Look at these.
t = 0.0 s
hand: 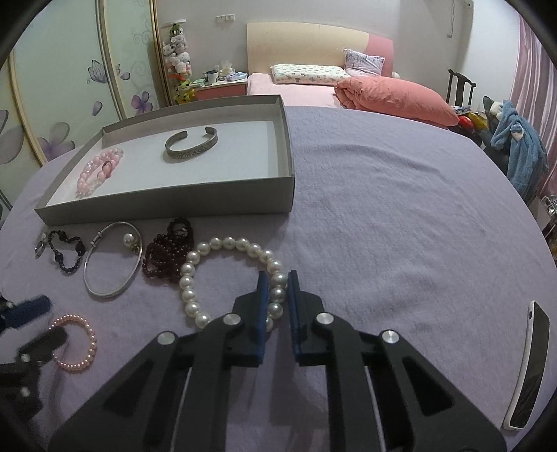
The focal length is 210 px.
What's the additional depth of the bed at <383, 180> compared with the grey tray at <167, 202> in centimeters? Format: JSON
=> {"value_cm": 4.8}
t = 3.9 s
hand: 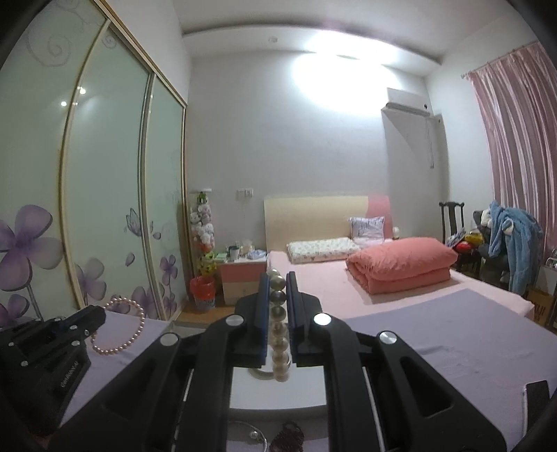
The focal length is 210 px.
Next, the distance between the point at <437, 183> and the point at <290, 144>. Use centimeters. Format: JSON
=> {"value_cm": 212.6}
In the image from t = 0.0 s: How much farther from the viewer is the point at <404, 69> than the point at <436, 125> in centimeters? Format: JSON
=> {"value_cm": 67.4}
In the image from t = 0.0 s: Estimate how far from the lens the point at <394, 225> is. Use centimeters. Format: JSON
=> {"value_cm": 15.6}
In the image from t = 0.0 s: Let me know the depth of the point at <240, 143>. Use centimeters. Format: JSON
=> {"value_cm": 23.2}
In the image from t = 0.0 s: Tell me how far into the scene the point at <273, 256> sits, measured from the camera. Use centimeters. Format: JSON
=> {"value_cm": 13.9}
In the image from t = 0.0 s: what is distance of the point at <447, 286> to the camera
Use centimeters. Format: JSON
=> {"value_cm": 11.8}
